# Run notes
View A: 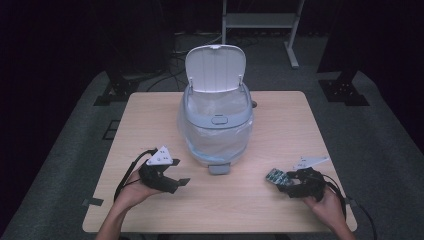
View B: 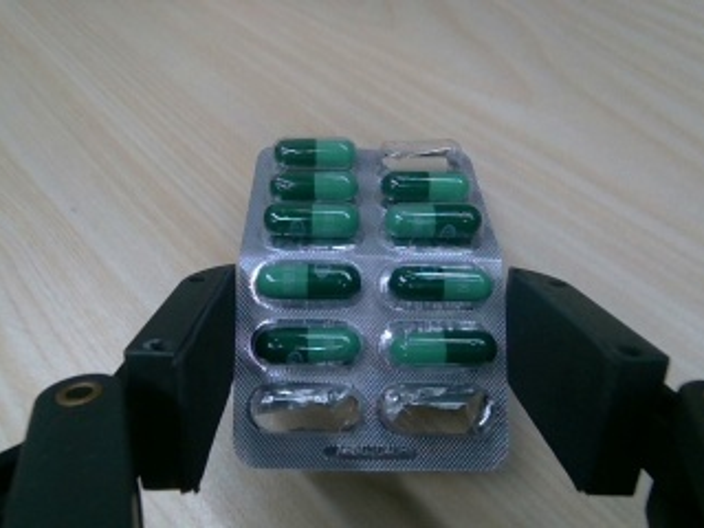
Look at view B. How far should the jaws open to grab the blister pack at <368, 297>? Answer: 0.048 m
